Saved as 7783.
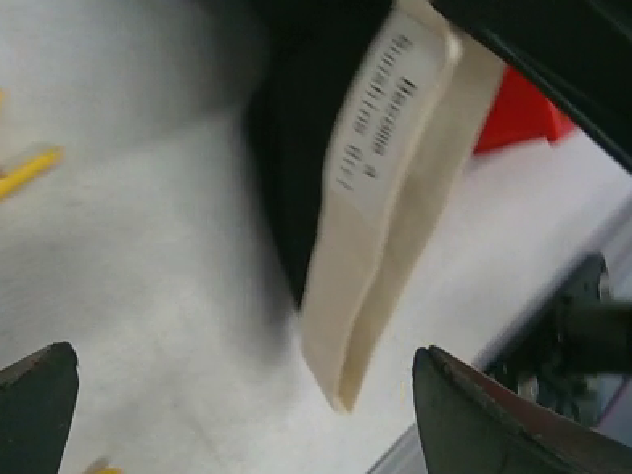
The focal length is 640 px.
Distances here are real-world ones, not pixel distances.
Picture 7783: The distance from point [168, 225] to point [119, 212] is 2.4 cm.
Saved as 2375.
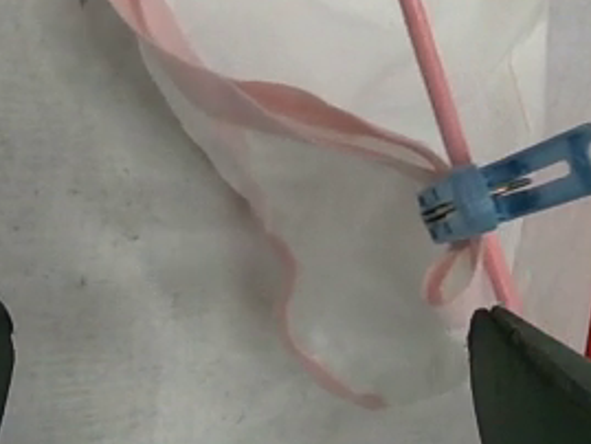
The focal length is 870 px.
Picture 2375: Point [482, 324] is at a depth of 14.3 cm.
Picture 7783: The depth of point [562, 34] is 16.5 cm.
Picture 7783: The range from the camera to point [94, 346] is 25.5 cm.
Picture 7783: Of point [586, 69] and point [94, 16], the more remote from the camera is point [94, 16].
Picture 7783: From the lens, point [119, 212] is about 27.1 cm away.
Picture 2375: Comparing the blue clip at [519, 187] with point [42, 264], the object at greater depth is point [42, 264].
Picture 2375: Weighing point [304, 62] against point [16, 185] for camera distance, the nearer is point [16, 185].
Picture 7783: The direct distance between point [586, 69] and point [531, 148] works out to 37.6 cm.
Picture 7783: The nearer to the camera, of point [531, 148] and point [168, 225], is point [168, 225].
